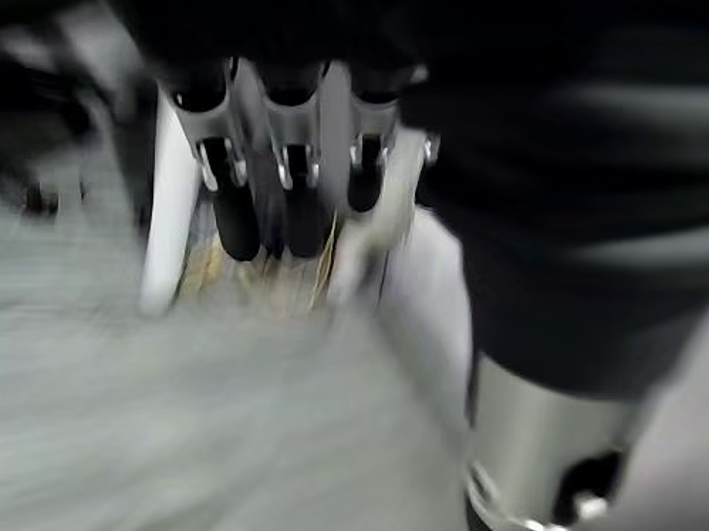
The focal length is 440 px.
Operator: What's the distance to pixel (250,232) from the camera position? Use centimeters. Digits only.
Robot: 17.8
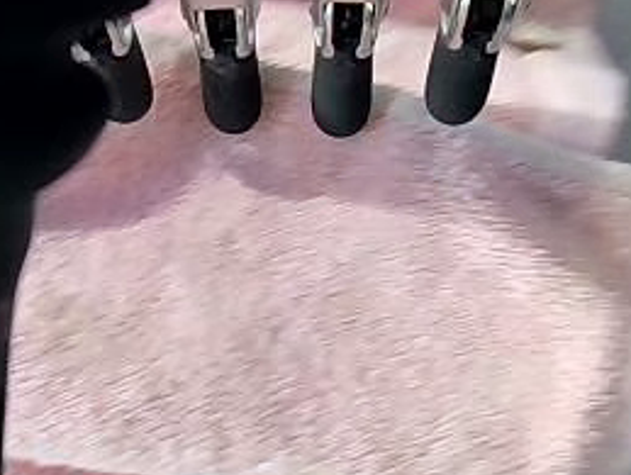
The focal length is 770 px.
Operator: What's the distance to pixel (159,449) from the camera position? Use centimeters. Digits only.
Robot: 17.9
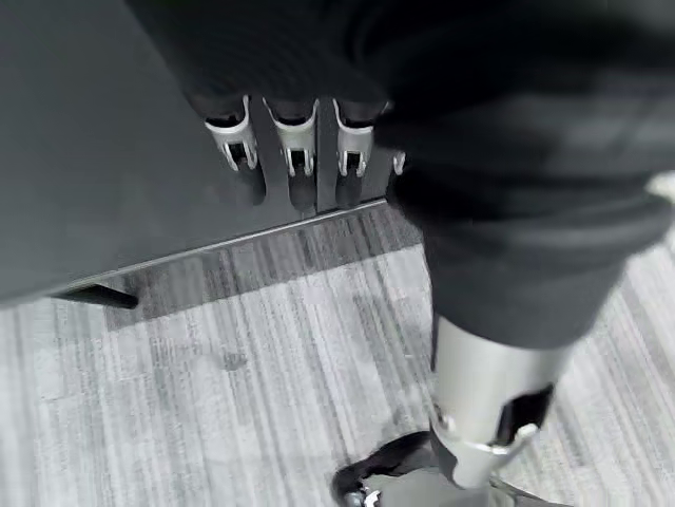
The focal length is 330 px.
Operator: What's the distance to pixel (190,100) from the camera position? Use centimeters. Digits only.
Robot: 9.7
